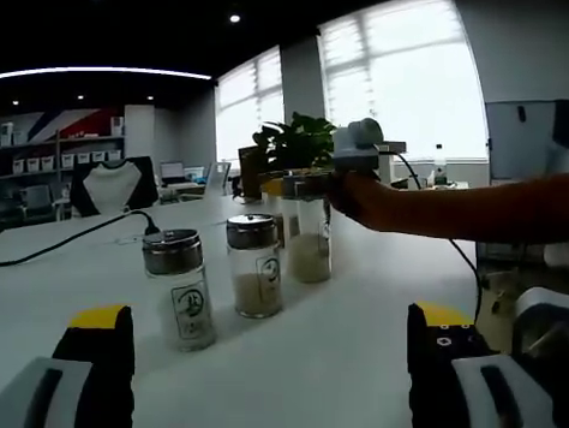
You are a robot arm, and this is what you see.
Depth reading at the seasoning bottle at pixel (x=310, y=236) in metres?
0.272 metres
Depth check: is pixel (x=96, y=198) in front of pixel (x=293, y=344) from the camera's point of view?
No
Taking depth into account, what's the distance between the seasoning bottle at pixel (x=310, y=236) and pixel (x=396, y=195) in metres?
0.133 metres
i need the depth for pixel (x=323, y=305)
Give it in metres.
0.229 metres
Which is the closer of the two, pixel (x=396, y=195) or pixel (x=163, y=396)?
Pixel (x=163, y=396)
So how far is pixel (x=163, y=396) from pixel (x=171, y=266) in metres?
0.088 metres
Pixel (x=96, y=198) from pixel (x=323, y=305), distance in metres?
1.176 metres
